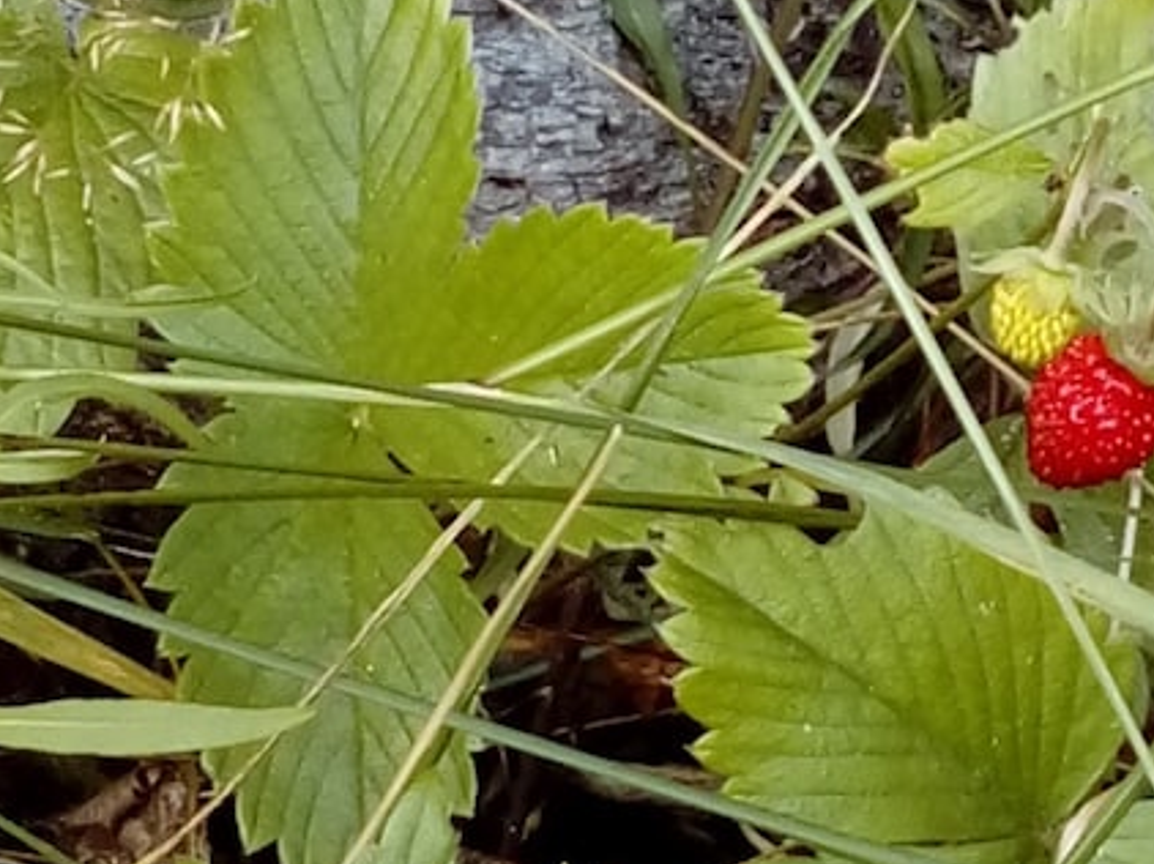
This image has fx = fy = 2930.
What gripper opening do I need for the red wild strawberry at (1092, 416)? Approximately 1.2 cm.
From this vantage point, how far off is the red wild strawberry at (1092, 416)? That's 26.1 cm.
